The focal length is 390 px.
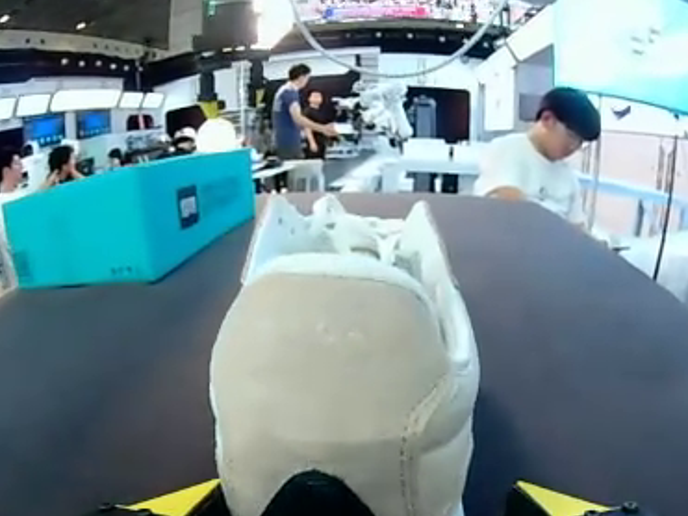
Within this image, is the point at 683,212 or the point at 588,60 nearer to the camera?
the point at 588,60

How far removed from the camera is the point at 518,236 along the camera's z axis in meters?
0.59

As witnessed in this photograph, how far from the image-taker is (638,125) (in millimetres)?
3031

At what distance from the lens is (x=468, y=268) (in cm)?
43.9

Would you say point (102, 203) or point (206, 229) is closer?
point (102, 203)

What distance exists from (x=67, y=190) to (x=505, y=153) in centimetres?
137.6

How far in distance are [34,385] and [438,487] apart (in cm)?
32.0

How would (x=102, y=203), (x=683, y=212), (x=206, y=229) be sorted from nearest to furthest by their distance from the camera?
(x=102, y=203), (x=206, y=229), (x=683, y=212)

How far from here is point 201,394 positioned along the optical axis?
0.23 metres

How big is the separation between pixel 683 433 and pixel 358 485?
0.23m

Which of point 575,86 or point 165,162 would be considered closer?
point 165,162

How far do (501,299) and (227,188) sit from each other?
18.47 inches

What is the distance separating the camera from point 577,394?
0.690 ft

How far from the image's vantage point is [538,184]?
1.31 meters

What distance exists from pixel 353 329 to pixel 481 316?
0.28 meters

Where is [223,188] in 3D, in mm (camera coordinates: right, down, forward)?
(-195, -119, 616)

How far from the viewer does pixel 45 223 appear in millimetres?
425

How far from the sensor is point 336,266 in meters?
0.08

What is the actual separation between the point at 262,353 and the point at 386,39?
7798 millimetres

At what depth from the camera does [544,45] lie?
4.53 meters

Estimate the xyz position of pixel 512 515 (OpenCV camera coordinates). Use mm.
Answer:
(51, 75, 91)

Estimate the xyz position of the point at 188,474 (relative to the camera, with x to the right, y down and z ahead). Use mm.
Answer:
(-80, 103, 163)

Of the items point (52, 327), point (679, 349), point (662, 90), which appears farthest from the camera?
point (662, 90)
